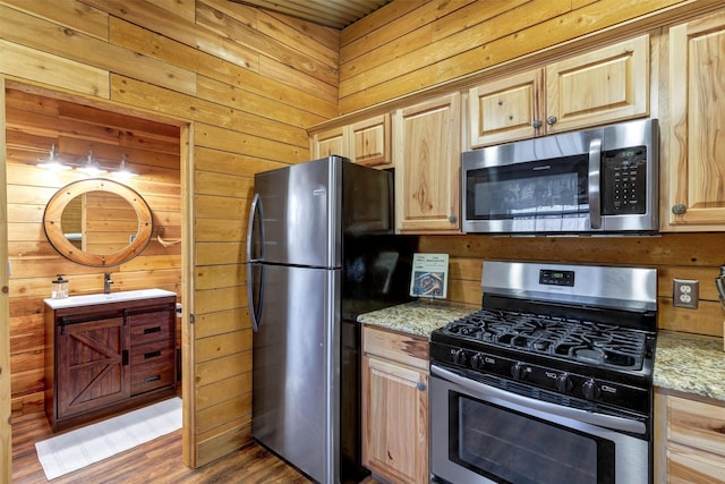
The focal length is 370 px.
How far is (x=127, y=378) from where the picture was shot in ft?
9.27

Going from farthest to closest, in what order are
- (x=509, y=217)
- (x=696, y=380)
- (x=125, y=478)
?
(x=125, y=478) → (x=509, y=217) → (x=696, y=380)

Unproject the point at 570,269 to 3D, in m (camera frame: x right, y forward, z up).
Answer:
(1.01, 1.81, -0.13)

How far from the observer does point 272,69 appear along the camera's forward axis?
2535 mm

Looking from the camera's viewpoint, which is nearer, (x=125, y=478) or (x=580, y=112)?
(x=580, y=112)

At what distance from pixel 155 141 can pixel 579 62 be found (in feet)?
11.0

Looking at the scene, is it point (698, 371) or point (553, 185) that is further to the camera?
point (553, 185)

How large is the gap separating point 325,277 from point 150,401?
2.15 m

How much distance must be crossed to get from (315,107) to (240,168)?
0.84 m

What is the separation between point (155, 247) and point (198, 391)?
5.69ft

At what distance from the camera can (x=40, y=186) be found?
2848mm

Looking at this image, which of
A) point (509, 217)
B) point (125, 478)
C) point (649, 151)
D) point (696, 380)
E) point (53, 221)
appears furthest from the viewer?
point (53, 221)

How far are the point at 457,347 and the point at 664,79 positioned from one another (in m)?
1.29

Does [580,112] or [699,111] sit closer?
[699,111]

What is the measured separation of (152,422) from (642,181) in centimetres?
324

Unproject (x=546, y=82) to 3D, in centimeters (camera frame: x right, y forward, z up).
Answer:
(81, 164, 71)

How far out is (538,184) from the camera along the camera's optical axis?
65.1 inches

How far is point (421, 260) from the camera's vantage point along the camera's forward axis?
235 cm

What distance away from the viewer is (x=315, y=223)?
1.93 metres

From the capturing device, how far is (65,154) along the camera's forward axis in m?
2.95

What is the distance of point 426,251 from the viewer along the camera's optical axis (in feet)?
7.91

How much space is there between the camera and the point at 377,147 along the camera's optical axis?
225cm

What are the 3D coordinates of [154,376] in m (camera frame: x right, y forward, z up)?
(-1.67, 2.97, -1.08)
